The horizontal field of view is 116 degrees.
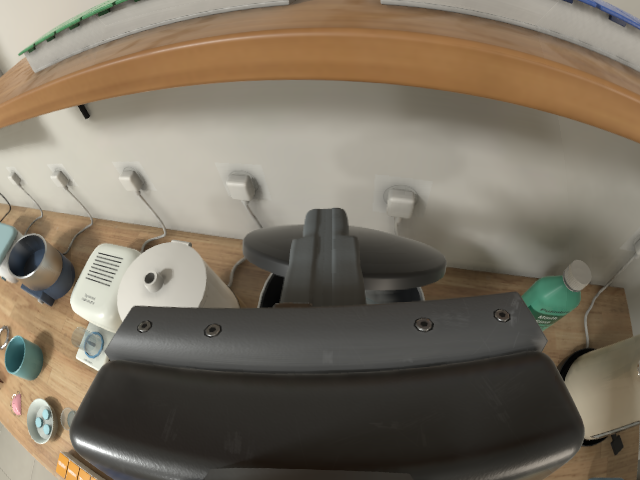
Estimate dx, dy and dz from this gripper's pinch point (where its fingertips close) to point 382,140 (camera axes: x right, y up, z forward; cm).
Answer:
(7.1, 11.2, 19.9)

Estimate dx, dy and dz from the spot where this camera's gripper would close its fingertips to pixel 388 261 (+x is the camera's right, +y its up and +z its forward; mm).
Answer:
(38, -21, 27)

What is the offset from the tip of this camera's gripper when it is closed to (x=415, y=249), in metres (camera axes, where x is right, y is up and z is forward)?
(0.066, -0.014, 0.061)

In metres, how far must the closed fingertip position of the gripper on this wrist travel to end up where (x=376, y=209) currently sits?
0.320

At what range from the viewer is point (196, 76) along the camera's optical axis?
0.377 feet

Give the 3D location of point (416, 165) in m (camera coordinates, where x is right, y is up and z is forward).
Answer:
(0.122, 0.094, 0.382)

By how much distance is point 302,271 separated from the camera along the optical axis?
0.112 metres

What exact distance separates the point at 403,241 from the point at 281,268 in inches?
4.11

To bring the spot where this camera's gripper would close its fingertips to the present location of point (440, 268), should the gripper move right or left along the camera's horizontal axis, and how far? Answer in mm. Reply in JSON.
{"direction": "right", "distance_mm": 76}

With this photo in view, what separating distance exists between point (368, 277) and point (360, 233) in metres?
0.083

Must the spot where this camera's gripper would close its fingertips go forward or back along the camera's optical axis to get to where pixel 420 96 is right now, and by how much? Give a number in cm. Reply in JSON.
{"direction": "forward", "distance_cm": 13.7}

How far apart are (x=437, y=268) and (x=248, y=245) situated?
0.417ft

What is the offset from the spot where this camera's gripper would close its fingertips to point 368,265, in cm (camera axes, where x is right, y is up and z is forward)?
(2.4, -2.2, 1.8)

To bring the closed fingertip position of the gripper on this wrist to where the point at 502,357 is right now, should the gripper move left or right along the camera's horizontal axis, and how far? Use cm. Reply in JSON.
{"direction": "right", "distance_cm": 3.6}

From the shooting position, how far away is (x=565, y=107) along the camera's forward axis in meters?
0.088

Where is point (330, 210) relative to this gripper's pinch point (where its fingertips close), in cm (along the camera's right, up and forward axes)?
(0.1, 0.7, -0.8)

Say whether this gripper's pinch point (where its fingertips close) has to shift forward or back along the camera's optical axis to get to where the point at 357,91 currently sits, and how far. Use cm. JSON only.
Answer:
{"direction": "forward", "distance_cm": 15.1}

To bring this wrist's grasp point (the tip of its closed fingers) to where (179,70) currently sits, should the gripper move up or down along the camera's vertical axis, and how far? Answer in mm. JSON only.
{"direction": "up", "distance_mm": 65}

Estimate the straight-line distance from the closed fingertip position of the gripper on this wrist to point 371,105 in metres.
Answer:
0.221

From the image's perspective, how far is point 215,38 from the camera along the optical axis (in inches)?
3.95
